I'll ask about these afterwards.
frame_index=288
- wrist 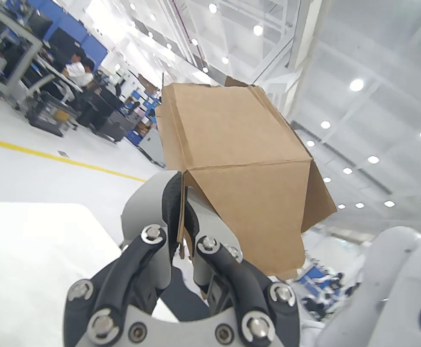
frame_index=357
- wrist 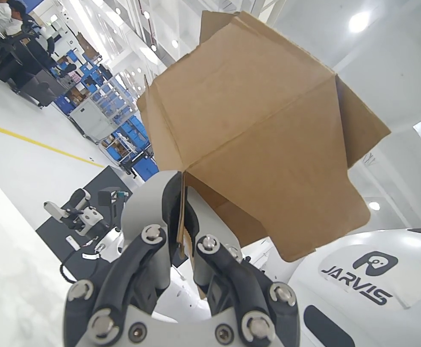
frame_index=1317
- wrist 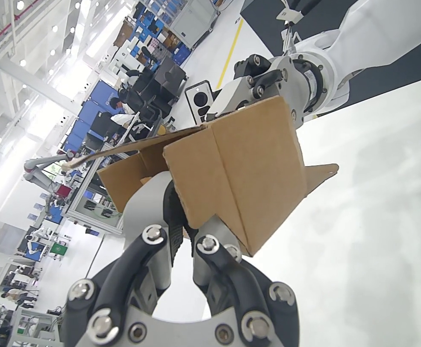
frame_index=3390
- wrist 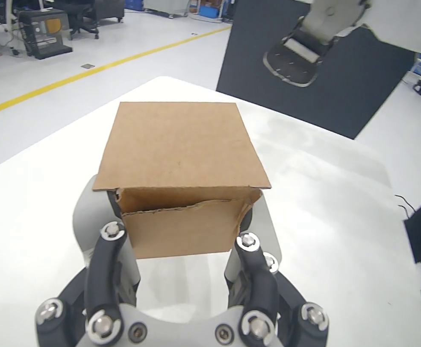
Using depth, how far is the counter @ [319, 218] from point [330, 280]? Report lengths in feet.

~0.3 feet.

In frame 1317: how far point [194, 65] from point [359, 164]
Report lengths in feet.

~16.6 feet.

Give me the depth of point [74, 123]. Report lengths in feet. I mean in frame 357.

~18.1 feet.

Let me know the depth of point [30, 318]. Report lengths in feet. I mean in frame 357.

~1.2 feet.

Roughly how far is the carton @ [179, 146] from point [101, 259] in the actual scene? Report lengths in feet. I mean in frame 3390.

~0.2 feet.

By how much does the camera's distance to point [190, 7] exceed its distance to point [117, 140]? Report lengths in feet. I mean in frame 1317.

~6.4 feet.

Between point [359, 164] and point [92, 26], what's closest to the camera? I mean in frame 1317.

Point [359, 164].

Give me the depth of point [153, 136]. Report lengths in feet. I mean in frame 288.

~20.9 feet.

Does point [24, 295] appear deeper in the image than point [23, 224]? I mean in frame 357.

Nope.

